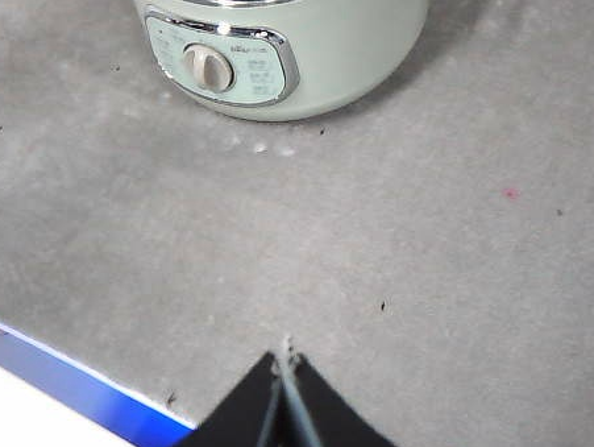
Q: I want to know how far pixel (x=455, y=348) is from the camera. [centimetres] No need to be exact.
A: Approximately 40 centimetres.
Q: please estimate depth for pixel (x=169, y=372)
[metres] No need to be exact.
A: It's about 0.41 metres away.
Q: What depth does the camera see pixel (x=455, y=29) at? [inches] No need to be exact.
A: Close to 21 inches.
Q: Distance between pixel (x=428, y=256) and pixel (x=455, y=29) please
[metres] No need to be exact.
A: Estimated: 0.23 metres.
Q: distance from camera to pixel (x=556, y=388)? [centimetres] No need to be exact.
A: Roughly 38 centimetres from the viewpoint.
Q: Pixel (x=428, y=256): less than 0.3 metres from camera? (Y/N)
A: N
